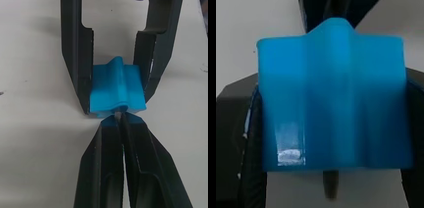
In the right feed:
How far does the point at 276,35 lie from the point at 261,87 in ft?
0.085

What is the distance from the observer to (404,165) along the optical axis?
0.262 feet

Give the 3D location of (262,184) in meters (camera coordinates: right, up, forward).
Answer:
(-0.012, -0.017, 0.082)

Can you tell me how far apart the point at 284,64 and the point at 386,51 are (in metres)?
0.022

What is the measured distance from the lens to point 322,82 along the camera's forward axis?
0.078 metres

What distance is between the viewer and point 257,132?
77mm

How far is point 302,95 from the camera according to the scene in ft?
0.262

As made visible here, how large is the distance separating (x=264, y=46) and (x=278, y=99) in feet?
0.041

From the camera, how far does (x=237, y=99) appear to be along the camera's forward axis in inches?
2.99

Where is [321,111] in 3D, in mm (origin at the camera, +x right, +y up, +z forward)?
(0, -1, 78)

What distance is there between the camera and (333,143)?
76 mm

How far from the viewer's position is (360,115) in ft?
0.255

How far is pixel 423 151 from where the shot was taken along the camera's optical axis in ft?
0.250

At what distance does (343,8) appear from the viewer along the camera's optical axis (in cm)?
8.4

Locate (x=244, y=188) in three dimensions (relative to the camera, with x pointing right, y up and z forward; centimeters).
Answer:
(-1.2, -1.3, 6.4)

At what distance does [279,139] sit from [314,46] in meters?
0.020

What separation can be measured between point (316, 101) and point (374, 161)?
1.6 cm

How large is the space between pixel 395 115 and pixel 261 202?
0.033 metres
